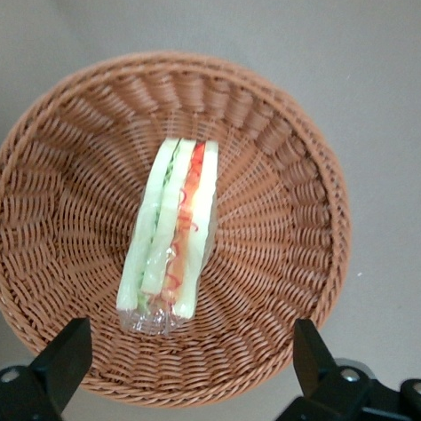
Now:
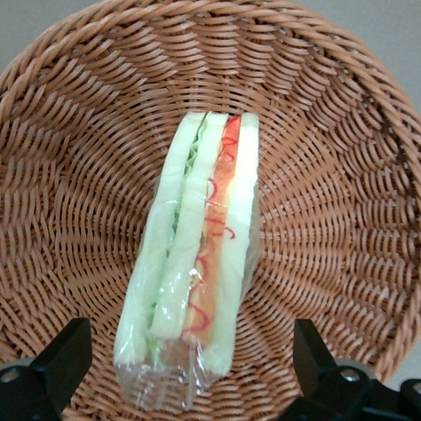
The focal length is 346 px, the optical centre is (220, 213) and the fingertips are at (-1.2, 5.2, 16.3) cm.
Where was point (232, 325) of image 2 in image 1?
[194, 286]
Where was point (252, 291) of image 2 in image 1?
[214, 275]
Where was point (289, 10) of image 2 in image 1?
[239, 71]
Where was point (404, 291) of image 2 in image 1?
[323, 273]
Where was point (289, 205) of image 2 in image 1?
[241, 209]
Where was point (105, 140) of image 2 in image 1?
[101, 157]
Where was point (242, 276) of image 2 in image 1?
[202, 256]
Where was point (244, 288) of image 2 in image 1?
[203, 264]
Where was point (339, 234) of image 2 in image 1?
[280, 231]
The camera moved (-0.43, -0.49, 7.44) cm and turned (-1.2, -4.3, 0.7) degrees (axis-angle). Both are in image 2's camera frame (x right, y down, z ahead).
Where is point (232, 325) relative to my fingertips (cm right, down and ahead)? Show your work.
Same point in image 1: (194, 286)
Lens distortion: small
Without the rotation = (194, 286) rotated by (1.2, 4.3, -0.7) degrees = (221, 278)
Parallax in y = 278 - 325 = -47 px
Pixels from centre = 278 - 213 = 65 px
Depth = (focal length * move down - pixels from centre * move ahead) / parallax = (346 * (-0.49) - 65 * 7.44) / (-47) = (-169.54 - 483.6) / (-47) = -653.14 / (-47) = 13.9 cm
Right of the camera = (x - centre x) * depth / focal length = (232 - 220) * 13.9 / 346 = 0.5 cm
Down from the camera = (y - centre y) * depth / focal length = (325 - 213) * 13.9 / 346 = 4.5 cm
Offset = (right, down, depth) - fingertips = (0.5, 4.5, 13.9) - (-1.2, 5.2, 16.3) = (1.7, -0.7, -2.4) cm
Between the fingers? maybe
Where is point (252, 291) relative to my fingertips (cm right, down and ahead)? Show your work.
Same point in image 1: (214, 275)
Lens distortion: small
Without the rotation = (214, 275) rotated by (1.2, 4.3, -0.7) degrees = (241, 268)
Parallax in y = 268 - 291 = -23 px
Pixels from centre = 268 - 213 = 55 px
Depth = (focal length * move down - pixels from centre * move ahead) / parallax = (346 * (-0.49) - 55 * 7.44) / (-23) = (-169.54 - 409.2) / (-23) = -578.74 / (-23) = 25.2 cm
Right of the camera = (x - centre x) * depth / focal length = (252 - 220) * 25.2 / 346 = 2.3 cm
Down from the camera = (y - centre y) * depth / focal length = (291 - 213) * 25.2 / 346 = 5.7 cm
Offset = (right, down, depth) - fingertips = (2.3, 5.7, 25.2) - (-1.2, 5.2, 16.3) = (3.5, 0.5, 8.9) cm
Between the fingers? no
